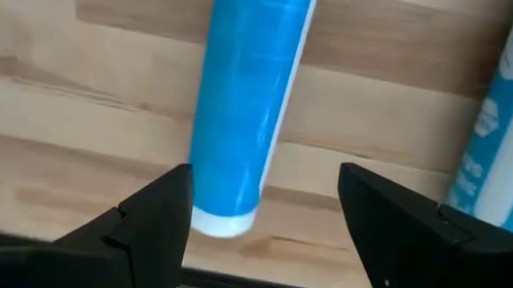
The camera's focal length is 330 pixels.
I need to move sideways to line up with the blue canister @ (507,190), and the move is 12 centimetres right.
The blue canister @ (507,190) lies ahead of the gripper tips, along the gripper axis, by 5 centimetres.
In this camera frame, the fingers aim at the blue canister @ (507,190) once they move down.
